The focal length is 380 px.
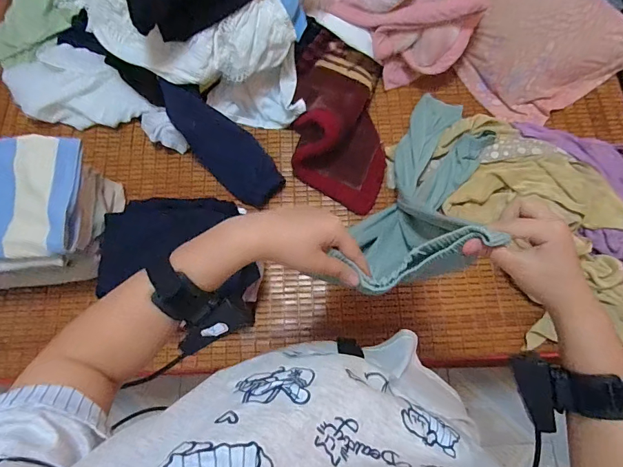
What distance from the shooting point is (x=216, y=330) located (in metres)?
0.366

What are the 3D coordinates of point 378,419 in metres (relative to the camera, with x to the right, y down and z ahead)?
(0.054, 0.148, 0.299)

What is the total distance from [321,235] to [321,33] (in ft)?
2.624

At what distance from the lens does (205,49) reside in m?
0.877

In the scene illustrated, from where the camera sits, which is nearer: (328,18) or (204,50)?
(204,50)

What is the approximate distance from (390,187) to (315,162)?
0.198 meters

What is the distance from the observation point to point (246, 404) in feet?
0.849

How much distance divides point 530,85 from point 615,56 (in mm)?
242

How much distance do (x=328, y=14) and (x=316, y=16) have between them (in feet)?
0.100

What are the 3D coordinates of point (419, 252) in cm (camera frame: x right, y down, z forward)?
(10.9, 1.9, 38.4)

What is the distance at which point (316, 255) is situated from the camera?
36.4 centimetres

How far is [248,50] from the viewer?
2.905 feet

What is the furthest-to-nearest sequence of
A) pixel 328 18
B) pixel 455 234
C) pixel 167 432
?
pixel 328 18 → pixel 455 234 → pixel 167 432

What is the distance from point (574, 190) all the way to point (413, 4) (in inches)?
22.72

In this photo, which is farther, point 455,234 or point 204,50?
point 204,50

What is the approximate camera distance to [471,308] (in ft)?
2.810

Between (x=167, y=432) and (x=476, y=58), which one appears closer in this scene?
(x=167, y=432)

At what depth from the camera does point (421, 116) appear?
100.0cm

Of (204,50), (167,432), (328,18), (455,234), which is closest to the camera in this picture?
(167,432)

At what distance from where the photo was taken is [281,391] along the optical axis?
0.276 metres

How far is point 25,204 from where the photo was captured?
749 millimetres

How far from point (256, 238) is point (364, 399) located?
0.543 ft

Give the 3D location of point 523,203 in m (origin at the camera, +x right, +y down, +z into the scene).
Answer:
(0.201, -0.028, 0.361)
